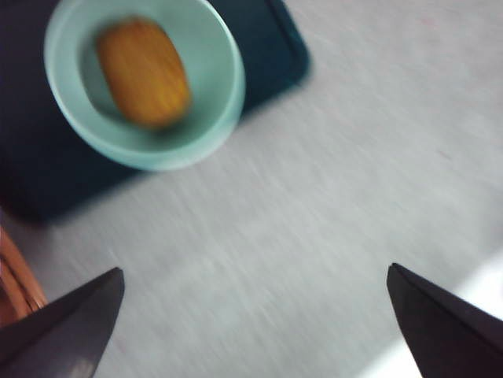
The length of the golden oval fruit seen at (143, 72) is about 7.9 centimetres.
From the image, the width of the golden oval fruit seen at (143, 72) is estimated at 5.5 centimetres.
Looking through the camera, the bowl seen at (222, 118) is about 26.1 centimetres away.
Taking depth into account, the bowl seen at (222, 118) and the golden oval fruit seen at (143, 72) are 6.2 centimetres apart.
